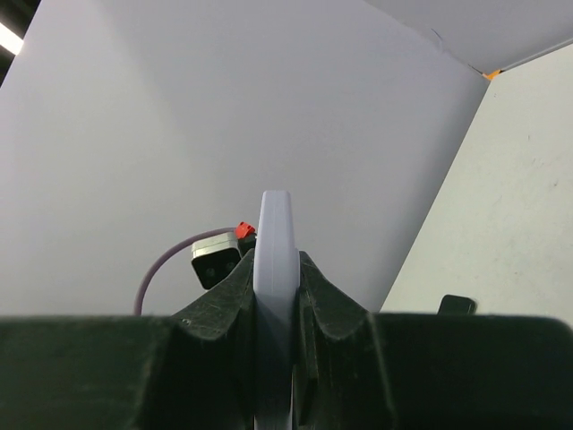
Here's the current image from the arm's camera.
How far away from the viewer does the spot at (x=187, y=98) sit?
747 millimeters
Please verify whether the lens is less than 2000 millimeters from the spot at (x=69, y=256). (yes/no)
yes
camera to the spot at (x=31, y=288) distance pls
718 millimeters
What's the camera's distance to the spot at (x=183, y=70)?
742 millimeters
Tell me the distance from the viewpoint to the spot at (x=323, y=126).
803 millimeters
Roughly how far is the spot at (x=187, y=98) from the spot at (x=106, y=205) in the actual scene?
282 millimeters
How much distance separates the camera from the spot at (x=363, y=271)?
841 millimeters
